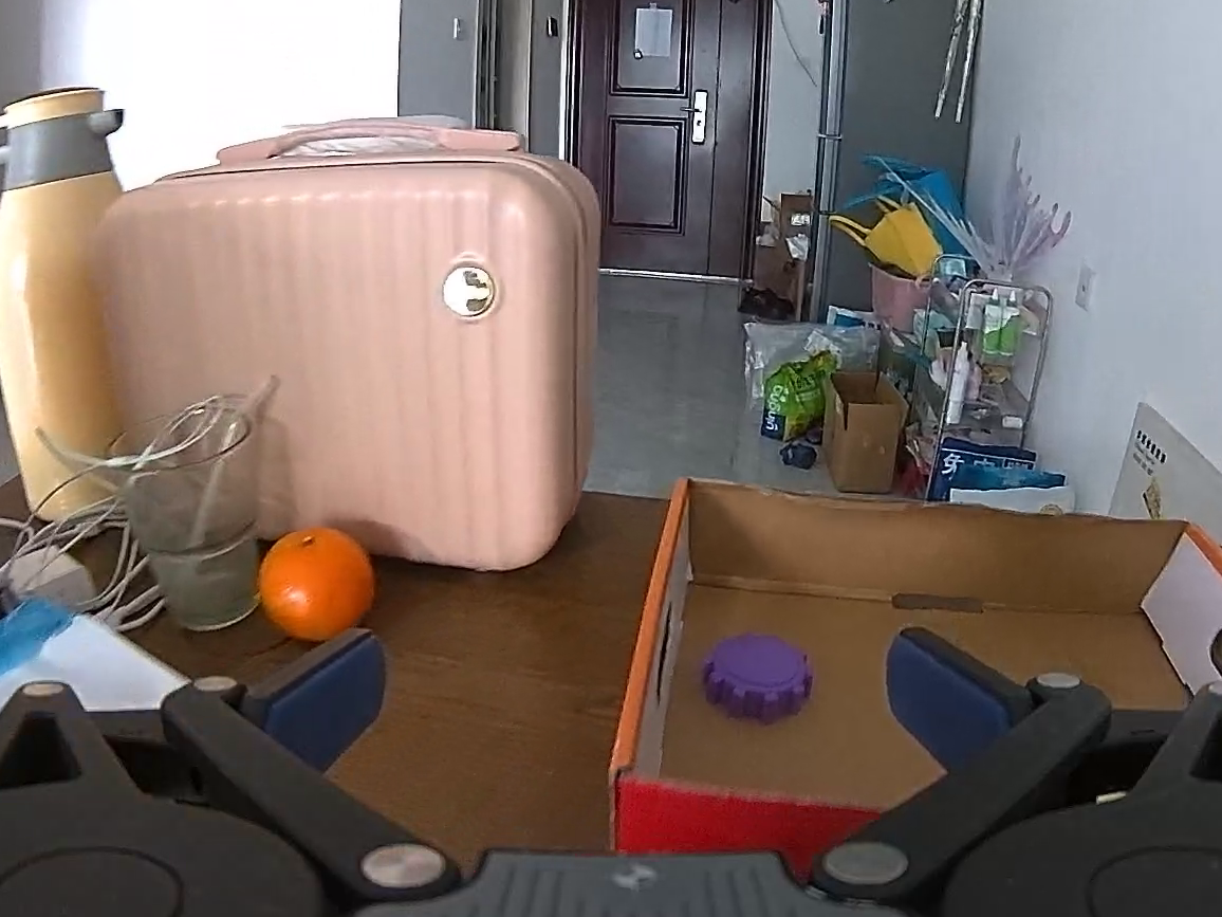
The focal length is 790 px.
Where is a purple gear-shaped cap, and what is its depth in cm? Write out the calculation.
Position in the image: (757, 676)
Edges: (702, 666), (812, 689)
Size in the image = sqrt((812 - 702)^2 + (689 - 666)^2) = 112 px
Real size: about 5.4 cm
Depth = focal length * real size / size in the image = 790 * 5.4 / 112 = 38.1 cm
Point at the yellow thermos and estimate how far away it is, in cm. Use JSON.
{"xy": [47, 288], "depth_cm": 41.8}
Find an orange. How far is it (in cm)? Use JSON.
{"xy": [316, 584], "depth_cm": 37.6}
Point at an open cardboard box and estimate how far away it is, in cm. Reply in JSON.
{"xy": [919, 552], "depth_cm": 43.6}
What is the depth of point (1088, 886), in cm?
5.1
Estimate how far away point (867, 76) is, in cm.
257.4
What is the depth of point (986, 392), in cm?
189.3
